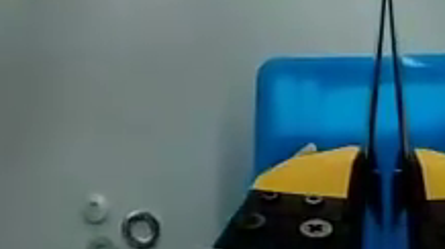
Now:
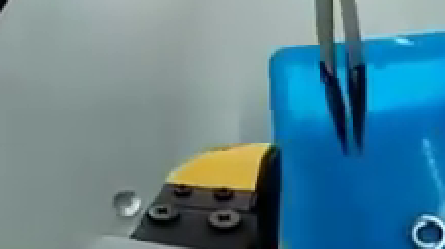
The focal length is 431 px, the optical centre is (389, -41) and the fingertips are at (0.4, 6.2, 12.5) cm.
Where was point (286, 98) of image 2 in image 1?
[275, 112]
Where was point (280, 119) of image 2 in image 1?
[265, 133]
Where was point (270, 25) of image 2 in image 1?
[265, 28]
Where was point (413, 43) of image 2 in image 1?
[421, 65]
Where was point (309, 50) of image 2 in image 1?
[305, 62]
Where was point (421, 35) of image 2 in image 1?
[430, 56]
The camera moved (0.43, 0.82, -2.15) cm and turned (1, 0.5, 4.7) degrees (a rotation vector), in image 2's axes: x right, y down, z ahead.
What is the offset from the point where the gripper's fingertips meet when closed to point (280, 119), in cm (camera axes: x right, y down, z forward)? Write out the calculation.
Match in image 1: (265, 133)
Lens distortion: too large to triangulate
Depth by eye: about 17.8 cm
Right of the camera: about -4.8 cm
Down from the camera: about 7.1 cm
Offset = (right, down, depth) - fingertips = (-4.8, 7.1, 17.8) - (0.4, 6.2, 12.5) = (-5.2, 0.9, 5.3) cm
If I closed now, would that point be between the fingertips? no
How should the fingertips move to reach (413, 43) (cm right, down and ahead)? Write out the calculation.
Match in image 1: (421, 65)
Lens distortion: small
Corrected for the turn = (421, 65) rotated by (-1, -0.5, -4.7) degrees = (426, 70)
Shift in y = 70 - 43 = 27 px
Pixels from centre = 70 - (-41) = 111 px
Depth = (focal length * move down - pixels from centre * move ahead) / shift = (431 * 0.82 - 111 * (-2.15)) / 27 = (353.42 - (-238.65)) / 27 = 592.07 / 27 = 21.9 cm
Right of the camera = (x - centre x) * depth / focal length = (413 - 389) * 21.9 / 431 = 1.2 cm
Down from the camera = (y - centre y) * depth / focal length = (43 - (-41)) * 21.9 / 431 = 4.3 cm
Offset = (right, down, depth) - fingertips = (1.2, 4.3, 21.9) - (0.4, 6.2, 12.5) = (0.8, -1.9, 9.4) cm
If I closed now, would that point be between the fingertips? no
